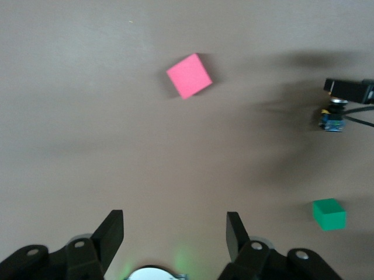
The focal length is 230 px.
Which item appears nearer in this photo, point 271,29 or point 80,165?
point 271,29

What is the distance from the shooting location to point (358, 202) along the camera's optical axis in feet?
1.812

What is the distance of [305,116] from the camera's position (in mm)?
477

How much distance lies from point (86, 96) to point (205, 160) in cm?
29.3

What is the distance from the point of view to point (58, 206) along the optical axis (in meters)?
0.590

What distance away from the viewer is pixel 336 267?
2.090ft

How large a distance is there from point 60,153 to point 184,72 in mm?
354

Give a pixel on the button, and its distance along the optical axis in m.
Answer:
(333, 121), 0.450 m

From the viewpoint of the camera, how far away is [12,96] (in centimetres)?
48.3

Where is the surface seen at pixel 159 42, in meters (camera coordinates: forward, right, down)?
(0.433, -0.056, -0.192)

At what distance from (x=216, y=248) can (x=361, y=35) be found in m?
0.586

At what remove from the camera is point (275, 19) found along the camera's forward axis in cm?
41.0

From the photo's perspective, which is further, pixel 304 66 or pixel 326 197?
pixel 326 197

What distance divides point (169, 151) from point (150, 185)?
0.105 meters

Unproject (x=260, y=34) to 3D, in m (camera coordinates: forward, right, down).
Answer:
(0.421, 0.134, -0.202)

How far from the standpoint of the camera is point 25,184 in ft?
1.861

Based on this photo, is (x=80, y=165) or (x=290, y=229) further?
(x=290, y=229)

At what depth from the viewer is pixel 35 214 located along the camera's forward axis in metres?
0.603
